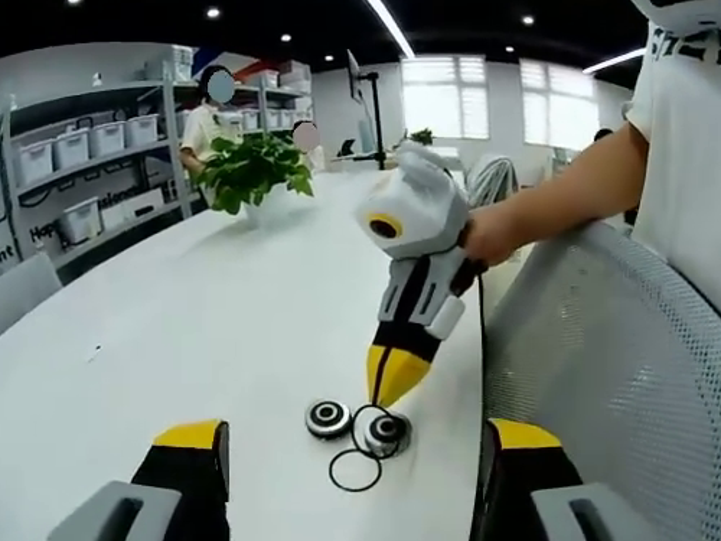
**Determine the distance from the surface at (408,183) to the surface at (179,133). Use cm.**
280.7 cm

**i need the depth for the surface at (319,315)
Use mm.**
445 mm

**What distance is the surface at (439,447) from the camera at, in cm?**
22.9 cm

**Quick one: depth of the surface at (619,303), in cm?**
18.0 cm

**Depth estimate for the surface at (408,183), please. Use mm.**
217 mm

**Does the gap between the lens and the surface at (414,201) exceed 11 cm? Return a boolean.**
true

